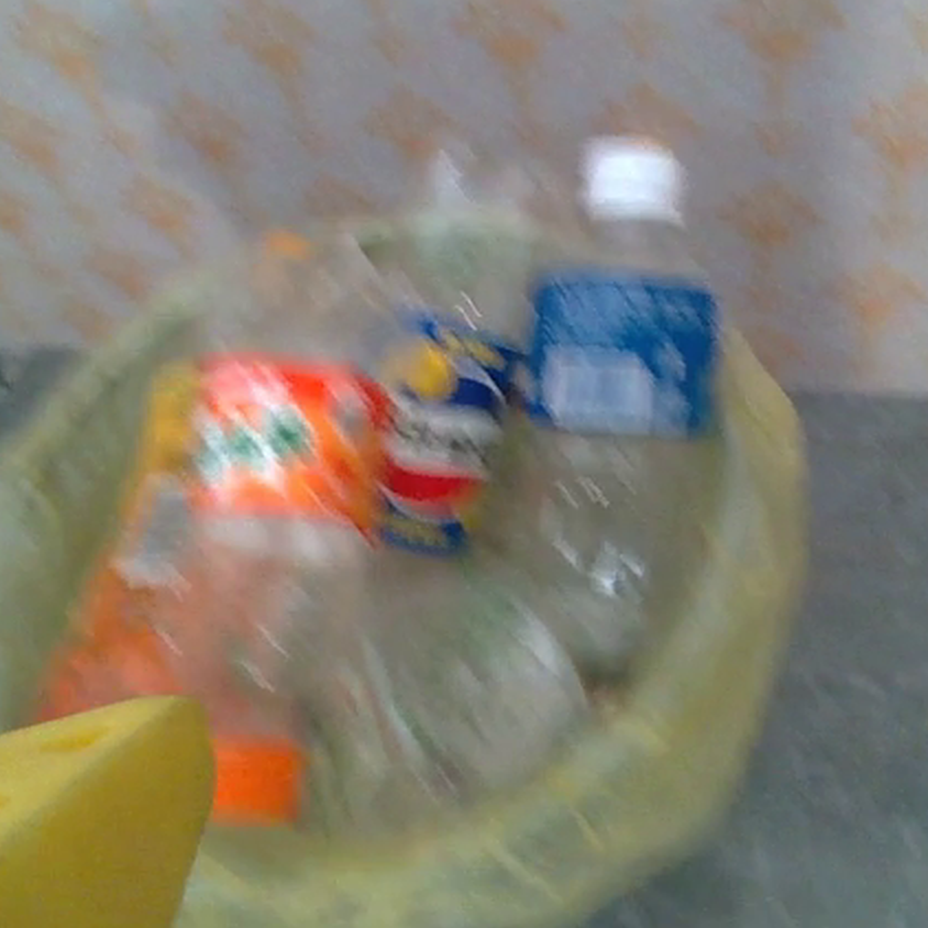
- What does the blue-labelled bottle at pixel (621, 348) measure across, in cm? Round it.
- To grasp the blue-labelled bottle at pixel (621, 348), the gripper must open about 6cm.
- Estimate the physical length of the blue-labelled bottle at pixel (621, 348) from the picture. [cm] Round it.
- Taking its longest dimension, the blue-labelled bottle at pixel (621, 348) measures about 17cm.
